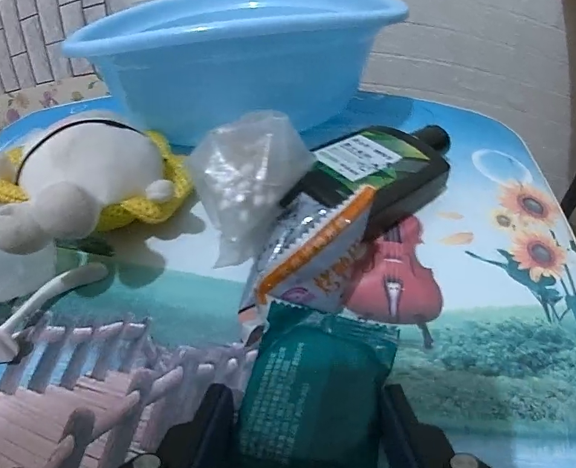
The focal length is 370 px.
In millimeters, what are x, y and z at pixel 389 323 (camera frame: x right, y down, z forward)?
(41, 35, 143)

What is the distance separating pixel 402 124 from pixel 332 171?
127 millimetres

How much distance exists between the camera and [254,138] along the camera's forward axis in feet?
0.449

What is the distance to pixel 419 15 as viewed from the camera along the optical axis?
60.7cm

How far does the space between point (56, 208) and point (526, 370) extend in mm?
190

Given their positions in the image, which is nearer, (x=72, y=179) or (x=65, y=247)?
(x=72, y=179)

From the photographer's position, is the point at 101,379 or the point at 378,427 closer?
the point at 378,427

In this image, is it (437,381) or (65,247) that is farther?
(65,247)

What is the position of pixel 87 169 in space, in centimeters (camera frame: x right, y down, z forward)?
(-8.8, -3.1, 14.6)

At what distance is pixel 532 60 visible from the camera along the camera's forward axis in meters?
0.597

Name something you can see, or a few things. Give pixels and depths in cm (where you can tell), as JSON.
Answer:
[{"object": "picture-printed table", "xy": [521, 341], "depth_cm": 13.2}, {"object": "dark green packet", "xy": [310, 420], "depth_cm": 10.2}, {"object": "white hook", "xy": [14, 323], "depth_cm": 13.7}, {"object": "orange snack packet", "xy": [316, 257], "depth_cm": 13.2}, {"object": "clear bag", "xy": [249, 178]}, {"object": "dark bottle", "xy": [382, 166], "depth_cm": 18.7}]

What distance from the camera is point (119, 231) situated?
0.621ft

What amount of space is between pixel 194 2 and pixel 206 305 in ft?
1.066

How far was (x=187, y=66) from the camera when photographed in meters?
0.178

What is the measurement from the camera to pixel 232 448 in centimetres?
9.7

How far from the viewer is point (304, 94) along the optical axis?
0.215 metres

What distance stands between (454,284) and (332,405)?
0.285 feet

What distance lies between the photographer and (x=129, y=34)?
0.923 feet
